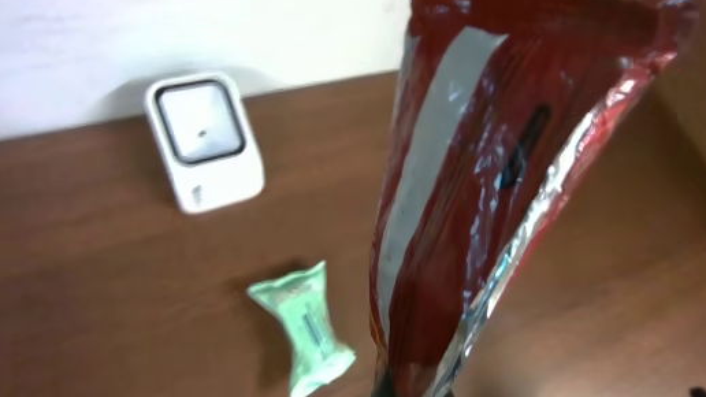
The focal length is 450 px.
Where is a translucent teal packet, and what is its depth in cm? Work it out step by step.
Location: (292, 296)
Edges: (286, 276), (322, 385)
Size in the image = sqrt((322 - 286)^2 + (385 - 276)^2) = 115 px
Physical size ≈ 11.7 cm
Depth = focal length * physical size / size in the image = 450 * 11.7 / 115 = 45.8 cm
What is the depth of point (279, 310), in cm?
44.0
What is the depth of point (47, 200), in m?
0.457
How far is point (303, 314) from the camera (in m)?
0.441
